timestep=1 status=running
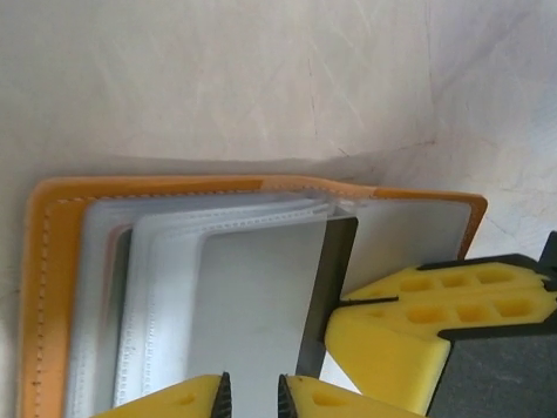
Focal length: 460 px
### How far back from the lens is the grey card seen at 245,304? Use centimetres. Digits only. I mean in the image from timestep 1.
12.0

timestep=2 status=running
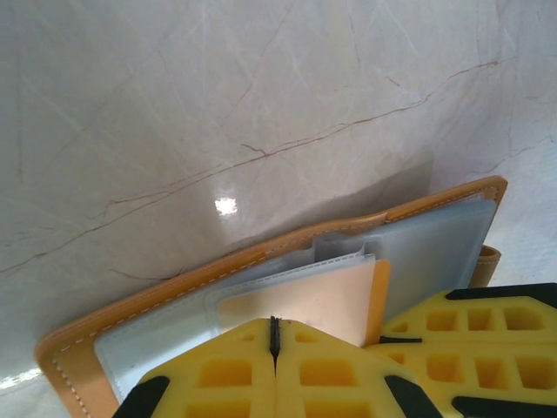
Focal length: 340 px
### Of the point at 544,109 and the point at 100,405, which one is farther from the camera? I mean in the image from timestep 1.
point at 544,109

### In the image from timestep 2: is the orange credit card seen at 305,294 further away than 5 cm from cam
yes

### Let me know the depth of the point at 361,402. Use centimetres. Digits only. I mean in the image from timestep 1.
7.5

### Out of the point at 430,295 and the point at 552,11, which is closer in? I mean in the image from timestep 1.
point at 430,295

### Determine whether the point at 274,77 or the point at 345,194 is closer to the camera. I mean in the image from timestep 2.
point at 274,77

